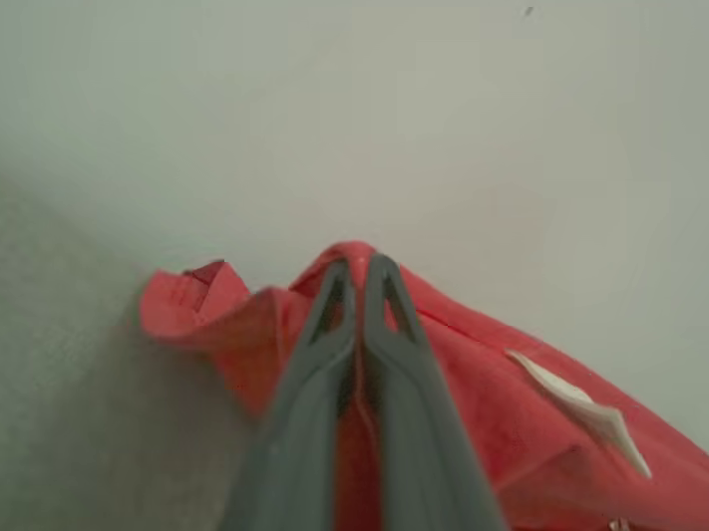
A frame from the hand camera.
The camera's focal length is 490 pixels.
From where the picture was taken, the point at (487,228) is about 42.3 cm away.
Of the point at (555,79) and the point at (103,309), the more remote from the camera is the point at (555,79).
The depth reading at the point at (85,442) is 14.5 cm.
